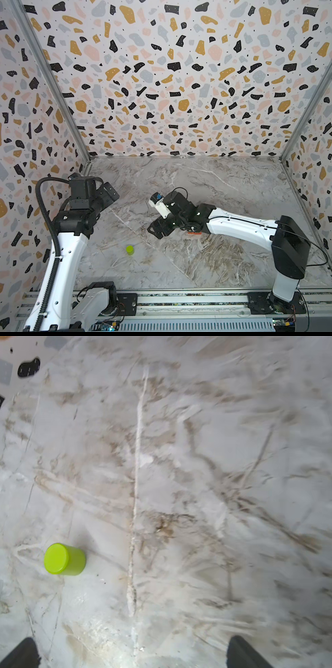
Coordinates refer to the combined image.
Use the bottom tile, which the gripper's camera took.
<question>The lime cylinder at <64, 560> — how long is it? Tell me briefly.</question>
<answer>45 millimetres, roughly.</answer>
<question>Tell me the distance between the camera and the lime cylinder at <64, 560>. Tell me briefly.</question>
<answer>Maybe 228 millimetres.</answer>
